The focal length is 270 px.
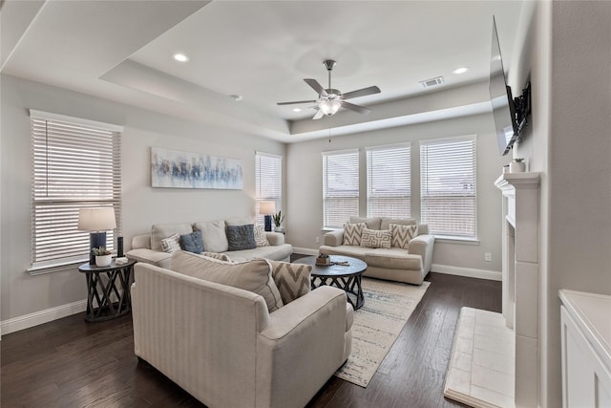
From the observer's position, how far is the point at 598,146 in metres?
1.27

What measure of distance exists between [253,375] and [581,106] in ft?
6.81

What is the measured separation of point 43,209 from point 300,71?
328 cm

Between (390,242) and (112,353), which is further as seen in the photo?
(390,242)

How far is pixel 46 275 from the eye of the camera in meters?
2.96

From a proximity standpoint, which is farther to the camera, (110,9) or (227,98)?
(227,98)

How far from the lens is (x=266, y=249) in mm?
4414

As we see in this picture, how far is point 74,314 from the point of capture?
311 cm

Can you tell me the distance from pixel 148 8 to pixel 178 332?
83.8 inches

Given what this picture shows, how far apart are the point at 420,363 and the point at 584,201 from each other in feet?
5.22

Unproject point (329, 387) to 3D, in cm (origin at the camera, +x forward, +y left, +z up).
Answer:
(186, -17, -126)

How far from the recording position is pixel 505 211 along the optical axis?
9.48 feet

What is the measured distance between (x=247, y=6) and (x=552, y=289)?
2770 millimetres

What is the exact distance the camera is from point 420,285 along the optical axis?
3.95 meters

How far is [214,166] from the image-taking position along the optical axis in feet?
15.6

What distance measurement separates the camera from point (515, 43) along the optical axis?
2703 mm

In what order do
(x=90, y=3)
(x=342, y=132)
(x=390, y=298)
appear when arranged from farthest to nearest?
(x=342, y=132) → (x=390, y=298) → (x=90, y=3)

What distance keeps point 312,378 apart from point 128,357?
162cm

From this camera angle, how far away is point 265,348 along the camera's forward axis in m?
1.32

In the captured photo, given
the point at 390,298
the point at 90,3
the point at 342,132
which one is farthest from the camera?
the point at 342,132

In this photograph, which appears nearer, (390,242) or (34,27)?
(34,27)

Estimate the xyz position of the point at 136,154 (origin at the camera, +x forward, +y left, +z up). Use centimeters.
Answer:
(374, 234, 69)

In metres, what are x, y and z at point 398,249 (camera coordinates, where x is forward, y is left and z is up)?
(4.43, -1.52, -0.75)
